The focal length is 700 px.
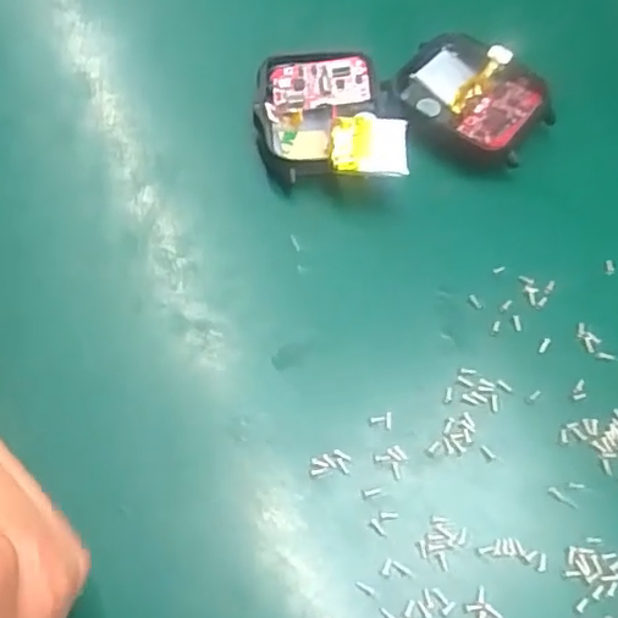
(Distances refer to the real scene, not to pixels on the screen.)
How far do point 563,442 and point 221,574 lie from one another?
9.3cm

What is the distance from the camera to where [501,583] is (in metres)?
0.16

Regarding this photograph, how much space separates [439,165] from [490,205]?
2.0cm

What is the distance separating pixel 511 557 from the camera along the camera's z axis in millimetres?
167

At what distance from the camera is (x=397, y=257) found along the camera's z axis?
0.20 meters

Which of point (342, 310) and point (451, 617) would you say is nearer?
point (451, 617)

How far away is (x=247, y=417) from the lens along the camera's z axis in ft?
0.60

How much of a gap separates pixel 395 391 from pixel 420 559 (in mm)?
43

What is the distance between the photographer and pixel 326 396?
0.18m

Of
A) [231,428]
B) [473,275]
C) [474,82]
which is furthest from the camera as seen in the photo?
[474,82]

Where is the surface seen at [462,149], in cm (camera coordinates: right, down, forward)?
(4.6, -4.8, 21.7)

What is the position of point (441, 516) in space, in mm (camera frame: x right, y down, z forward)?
(32, 51, 170)

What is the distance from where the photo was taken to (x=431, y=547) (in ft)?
0.55

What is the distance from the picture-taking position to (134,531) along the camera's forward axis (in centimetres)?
16.5

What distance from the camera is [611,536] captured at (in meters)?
0.17

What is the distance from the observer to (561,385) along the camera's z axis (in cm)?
18.9

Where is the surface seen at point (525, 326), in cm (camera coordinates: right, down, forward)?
(5.9, 0.5, 19.6)

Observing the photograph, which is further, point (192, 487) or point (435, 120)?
point (435, 120)

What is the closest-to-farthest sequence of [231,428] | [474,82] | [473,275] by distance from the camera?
[231,428] < [473,275] < [474,82]

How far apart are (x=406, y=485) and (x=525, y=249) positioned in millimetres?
80

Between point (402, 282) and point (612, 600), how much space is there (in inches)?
3.75

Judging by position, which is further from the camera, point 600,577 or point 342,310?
point 342,310
